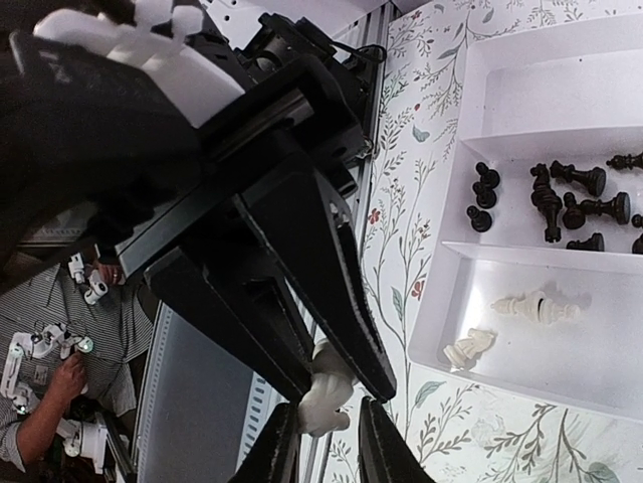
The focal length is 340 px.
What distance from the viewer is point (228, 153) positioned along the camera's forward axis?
0.305 ft

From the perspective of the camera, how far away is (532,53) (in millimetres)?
226

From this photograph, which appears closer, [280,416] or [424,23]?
[280,416]

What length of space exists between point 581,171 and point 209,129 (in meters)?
0.214

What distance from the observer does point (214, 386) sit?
41.4cm

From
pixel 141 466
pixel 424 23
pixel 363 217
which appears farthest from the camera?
pixel 141 466

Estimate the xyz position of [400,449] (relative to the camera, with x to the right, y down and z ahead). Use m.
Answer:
(0.017, 0.046, 0.065)

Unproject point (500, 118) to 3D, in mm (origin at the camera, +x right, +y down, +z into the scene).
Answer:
(147, -100, 246)

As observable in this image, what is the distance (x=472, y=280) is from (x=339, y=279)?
16.2 centimetres

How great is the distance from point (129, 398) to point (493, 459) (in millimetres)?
944

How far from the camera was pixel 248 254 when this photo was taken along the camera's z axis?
0.132 metres

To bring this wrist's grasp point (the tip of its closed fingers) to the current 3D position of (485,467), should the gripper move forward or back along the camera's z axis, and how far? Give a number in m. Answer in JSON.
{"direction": "forward", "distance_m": 0.071}

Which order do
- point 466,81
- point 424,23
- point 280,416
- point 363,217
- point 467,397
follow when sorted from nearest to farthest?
point 280,416 → point 467,397 → point 466,81 → point 363,217 → point 424,23

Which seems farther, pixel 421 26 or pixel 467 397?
pixel 421 26

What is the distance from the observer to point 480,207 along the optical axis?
0.233 m

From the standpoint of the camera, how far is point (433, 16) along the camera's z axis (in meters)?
0.356

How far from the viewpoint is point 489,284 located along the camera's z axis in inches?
8.28

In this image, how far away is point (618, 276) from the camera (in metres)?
0.148

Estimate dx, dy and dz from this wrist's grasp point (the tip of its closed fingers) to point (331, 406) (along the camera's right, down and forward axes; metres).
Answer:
(0.001, -0.002, 0.002)

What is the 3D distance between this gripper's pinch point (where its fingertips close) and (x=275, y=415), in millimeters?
19

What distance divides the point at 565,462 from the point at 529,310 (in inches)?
3.77

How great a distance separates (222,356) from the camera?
1.394 ft

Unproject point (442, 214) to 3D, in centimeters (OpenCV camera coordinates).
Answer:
(7.9, -1.6, 21.8)

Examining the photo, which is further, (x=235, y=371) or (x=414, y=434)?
(x=235, y=371)

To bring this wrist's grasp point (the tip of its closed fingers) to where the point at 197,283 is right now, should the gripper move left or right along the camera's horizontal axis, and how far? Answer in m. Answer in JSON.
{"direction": "left", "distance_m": 0.038}

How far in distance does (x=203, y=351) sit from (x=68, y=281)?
0.669m

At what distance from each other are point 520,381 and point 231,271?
0.588ft
